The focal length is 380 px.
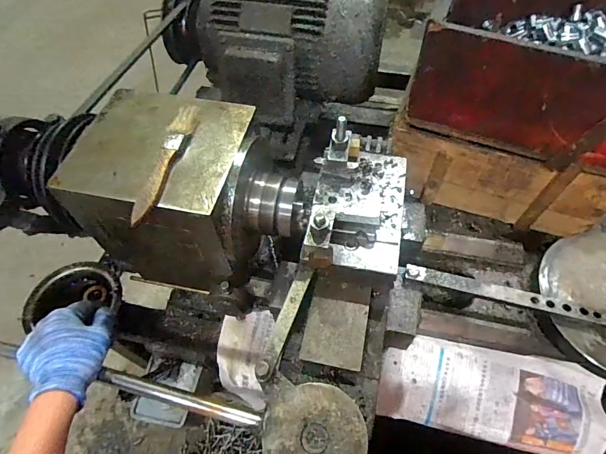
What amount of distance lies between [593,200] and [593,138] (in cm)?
12.6

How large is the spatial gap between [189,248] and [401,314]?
0.853ft

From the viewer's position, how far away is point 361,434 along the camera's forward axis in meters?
0.365

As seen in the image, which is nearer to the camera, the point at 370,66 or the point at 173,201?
the point at 173,201

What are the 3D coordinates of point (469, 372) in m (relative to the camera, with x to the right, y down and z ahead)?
(0.232, 0.203, 0.530)

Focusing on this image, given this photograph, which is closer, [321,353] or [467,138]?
[321,353]

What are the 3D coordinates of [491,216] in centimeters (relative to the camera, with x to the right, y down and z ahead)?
(34.1, -1.9, 68.7)

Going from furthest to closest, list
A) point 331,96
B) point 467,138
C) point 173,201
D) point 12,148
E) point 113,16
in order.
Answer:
point 113,16
point 331,96
point 467,138
point 12,148
point 173,201

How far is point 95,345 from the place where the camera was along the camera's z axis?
0.422 meters

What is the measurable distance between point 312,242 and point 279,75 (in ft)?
1.010

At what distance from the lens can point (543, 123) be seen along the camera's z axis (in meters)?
0.509

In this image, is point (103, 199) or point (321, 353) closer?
point (103, 199)

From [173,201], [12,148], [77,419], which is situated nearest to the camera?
[173,201]

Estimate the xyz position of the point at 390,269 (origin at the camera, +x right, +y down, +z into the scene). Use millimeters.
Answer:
(99, 49, 433)

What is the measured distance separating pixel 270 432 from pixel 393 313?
0.625ft

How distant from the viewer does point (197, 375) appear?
2.043 ft

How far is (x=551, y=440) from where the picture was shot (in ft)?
1.659

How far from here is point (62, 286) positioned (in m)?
0.612

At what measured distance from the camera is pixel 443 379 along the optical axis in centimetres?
53.1

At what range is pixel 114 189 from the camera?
37.3 centimetres

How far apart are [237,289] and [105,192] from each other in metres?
0.202

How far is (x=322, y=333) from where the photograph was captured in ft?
1.422

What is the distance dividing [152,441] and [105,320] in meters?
0.927
